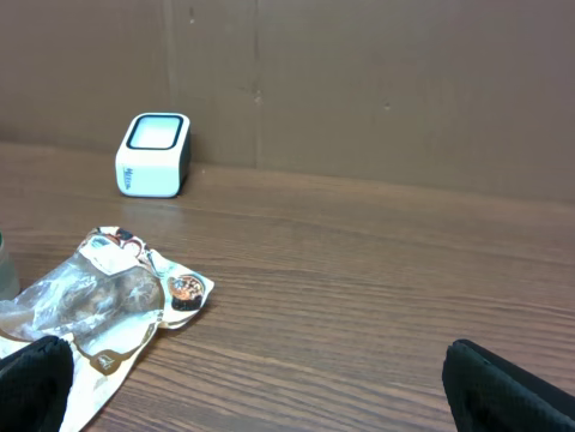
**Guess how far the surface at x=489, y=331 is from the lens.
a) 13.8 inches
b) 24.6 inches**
a)

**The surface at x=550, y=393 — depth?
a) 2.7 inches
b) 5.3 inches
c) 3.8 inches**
a)

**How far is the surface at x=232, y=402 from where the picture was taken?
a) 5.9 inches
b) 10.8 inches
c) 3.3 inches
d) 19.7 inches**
b)

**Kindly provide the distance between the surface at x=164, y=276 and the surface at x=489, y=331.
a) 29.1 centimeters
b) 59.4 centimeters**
a)

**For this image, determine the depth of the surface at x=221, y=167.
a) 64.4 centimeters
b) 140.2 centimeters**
a)

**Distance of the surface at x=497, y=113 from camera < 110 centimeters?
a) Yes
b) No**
a)

